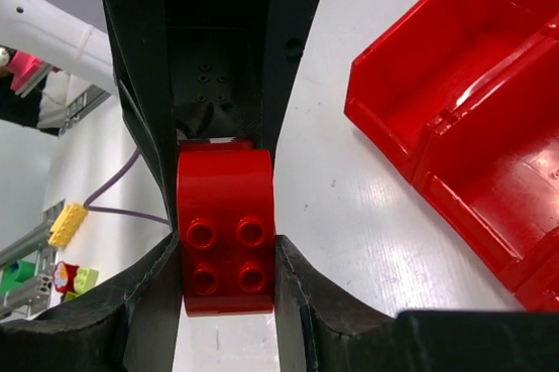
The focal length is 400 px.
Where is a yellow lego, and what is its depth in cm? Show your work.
Location: (71, 218)
Edges: (52, 245), (79, 205)
Span in the image = √((79 − 52)² + (245 − 205)²) = 48 px
True span ≈ 9.5 cm
Depth = focal length × true span / span in the image = 400 × 9.5 / 48 = 79.2 cm
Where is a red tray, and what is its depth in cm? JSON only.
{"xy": [494, 95], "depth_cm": 29.6}
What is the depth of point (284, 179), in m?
0.50
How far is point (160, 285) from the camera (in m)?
0.10
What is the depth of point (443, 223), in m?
0.36
